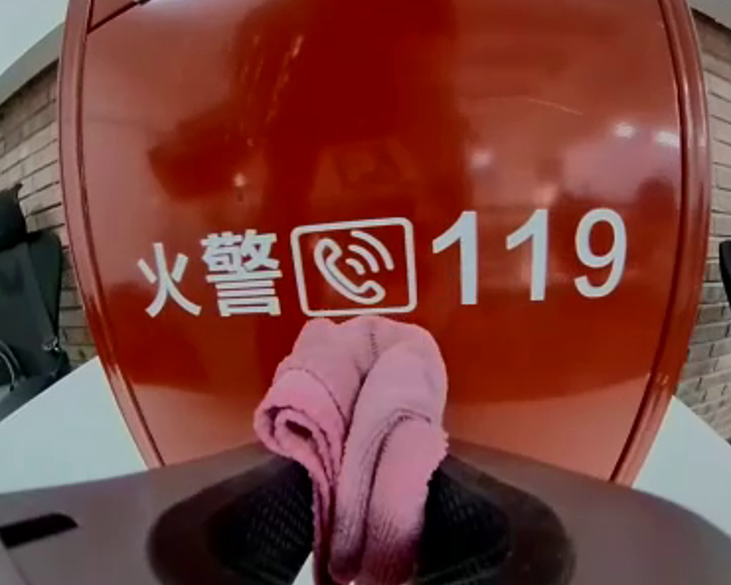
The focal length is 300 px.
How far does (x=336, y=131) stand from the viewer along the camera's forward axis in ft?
0.329

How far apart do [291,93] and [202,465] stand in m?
0.127

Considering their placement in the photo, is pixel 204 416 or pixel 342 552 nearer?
pixel 342 552

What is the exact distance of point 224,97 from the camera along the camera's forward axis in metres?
0.100

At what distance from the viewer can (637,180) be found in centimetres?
9.0

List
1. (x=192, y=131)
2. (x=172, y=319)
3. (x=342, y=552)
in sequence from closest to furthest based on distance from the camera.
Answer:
(x=342, y=552), (x=192, y=131), (x=172, y=319)

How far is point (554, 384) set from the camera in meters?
0.118

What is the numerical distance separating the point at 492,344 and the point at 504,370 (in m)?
0.014

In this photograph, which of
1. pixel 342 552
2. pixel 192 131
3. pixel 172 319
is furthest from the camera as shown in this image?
pixel 172 319

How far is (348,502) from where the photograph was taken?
0.265 feet

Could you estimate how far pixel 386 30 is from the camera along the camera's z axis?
3.44 inches

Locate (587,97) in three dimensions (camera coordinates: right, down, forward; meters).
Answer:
(0.083, -0.073, 0.085)

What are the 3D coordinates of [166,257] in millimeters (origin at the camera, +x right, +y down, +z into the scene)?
(-91, -16, 123)

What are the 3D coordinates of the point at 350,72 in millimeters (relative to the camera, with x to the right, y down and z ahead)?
(-5, -80, 93)

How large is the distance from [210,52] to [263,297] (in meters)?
0.107

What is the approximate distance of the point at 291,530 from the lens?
7.9 centimetres

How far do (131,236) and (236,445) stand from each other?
12.3 cm

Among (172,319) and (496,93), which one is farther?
(172,319)

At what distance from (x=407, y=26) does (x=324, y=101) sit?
0.042m

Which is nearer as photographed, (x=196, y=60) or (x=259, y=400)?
(x=196, y=60)

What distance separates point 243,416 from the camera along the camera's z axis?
0.142 m

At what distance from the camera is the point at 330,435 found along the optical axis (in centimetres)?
8.2

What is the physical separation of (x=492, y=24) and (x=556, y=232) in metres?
0.081
